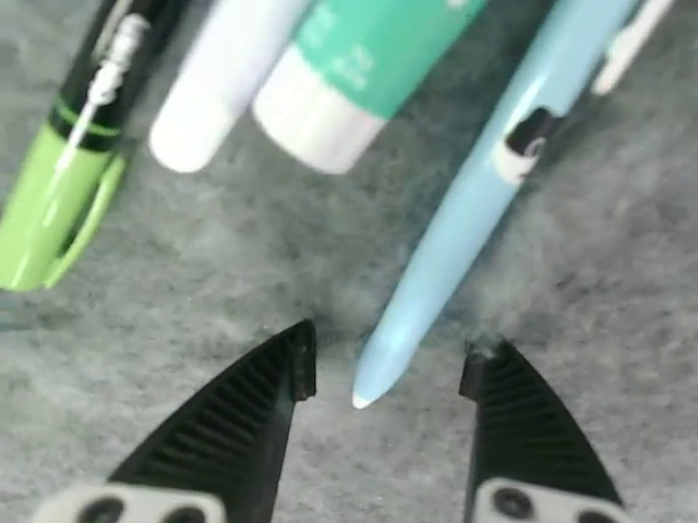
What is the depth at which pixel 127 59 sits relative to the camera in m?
0.088

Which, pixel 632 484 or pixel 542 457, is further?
pixel 632 484

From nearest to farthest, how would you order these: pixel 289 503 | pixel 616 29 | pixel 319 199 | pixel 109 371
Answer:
pixel 616 29 → pixel 319 199 → pixel 109 371 → pixel 289 503

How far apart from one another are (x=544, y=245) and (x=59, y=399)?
13.7cm

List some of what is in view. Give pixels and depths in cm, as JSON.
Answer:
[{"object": "white stick", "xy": [219, 87], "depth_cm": 8.8}, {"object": "green-and-black marker", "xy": [67, 184], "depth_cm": 9.9}, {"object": "light blue pen", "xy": [480, 184], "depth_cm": 9.6}, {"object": "teal-and-white glue stick", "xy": [349, 76], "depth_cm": 8.0}]

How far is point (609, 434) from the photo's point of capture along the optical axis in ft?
0.467

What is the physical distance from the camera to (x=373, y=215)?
107 mm

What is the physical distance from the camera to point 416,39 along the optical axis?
0.078 metres

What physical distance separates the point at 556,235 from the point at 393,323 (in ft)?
0.135

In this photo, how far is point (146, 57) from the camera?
3.50 inches

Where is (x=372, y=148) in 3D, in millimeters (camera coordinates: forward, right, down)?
(99, 3, -23)

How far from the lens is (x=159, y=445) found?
8.7cm

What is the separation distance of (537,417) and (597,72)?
0.065 metres

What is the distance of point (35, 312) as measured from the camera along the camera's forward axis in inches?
4.86

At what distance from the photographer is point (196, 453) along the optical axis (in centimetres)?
8.7

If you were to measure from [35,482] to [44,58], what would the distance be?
0.141 m

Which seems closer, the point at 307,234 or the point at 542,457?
the point at 542,457

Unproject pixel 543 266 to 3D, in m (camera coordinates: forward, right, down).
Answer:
(0.113, 0.042, 0.001)
